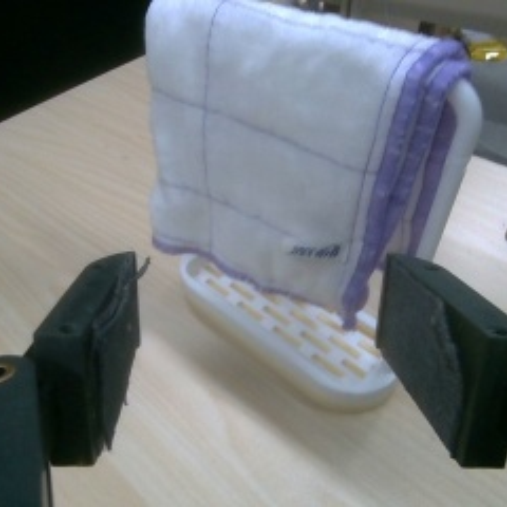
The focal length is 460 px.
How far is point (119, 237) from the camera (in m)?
0.391
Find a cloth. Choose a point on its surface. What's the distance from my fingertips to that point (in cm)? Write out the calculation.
Where the fingertips would meet: at (253, 280), depth: about 11.2 cm
Cloth: at (303, 119), depth: about 17.9 cm
Ahead = object depth - fingertip depth = 17.9 - 11.2 = 6.7 cm
Right of the fingertips: about 2.5 cm
Down from the fingertips: about -5.9 cm
Straight-line distance = sqrt(ahead^2 + right^2 + down^2) = sqrt(6.7^2 + 2.5^2 + (-5.9)^2) = 9.3 cm
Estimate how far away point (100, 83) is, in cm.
60.0
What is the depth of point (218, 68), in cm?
19.1
